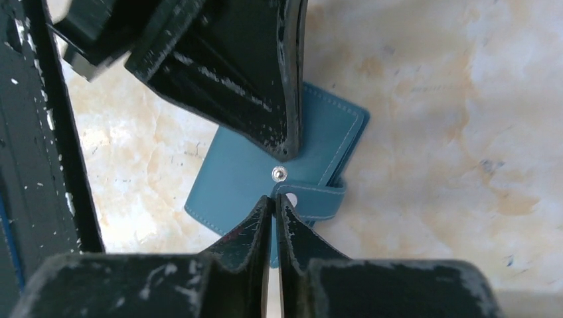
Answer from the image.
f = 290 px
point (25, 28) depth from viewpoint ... 0.20 meters
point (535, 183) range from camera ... 0.16 meters
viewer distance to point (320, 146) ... 0.16 meters
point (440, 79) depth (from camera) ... 0.16 meters
